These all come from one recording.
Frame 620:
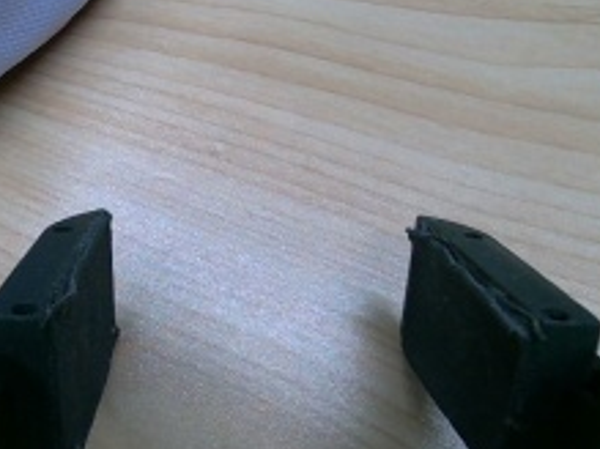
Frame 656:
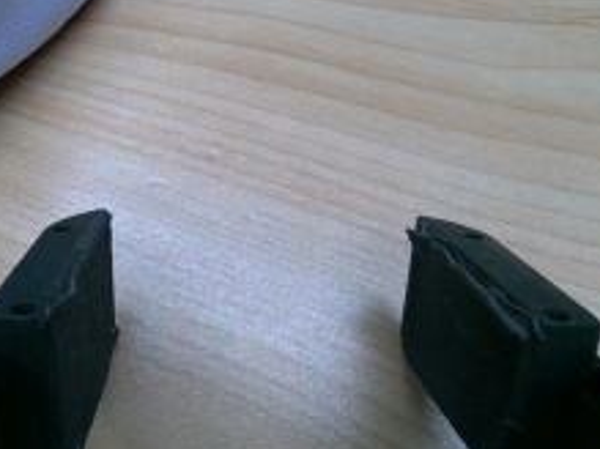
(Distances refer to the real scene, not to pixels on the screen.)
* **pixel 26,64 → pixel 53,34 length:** 1.1 cm
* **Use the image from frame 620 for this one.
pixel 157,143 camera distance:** 12.7 cm
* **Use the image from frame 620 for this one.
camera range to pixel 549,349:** 7.1 cm
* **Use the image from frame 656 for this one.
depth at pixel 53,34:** 12.9 cm
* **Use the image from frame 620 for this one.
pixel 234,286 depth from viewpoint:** 11.2 cm
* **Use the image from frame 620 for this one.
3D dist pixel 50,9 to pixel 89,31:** 1.8 cm
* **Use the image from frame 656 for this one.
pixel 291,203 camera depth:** 12.3 cm
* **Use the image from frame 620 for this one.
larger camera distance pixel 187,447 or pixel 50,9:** pixel 50,9
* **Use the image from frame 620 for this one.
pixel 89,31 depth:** 14.1 cm
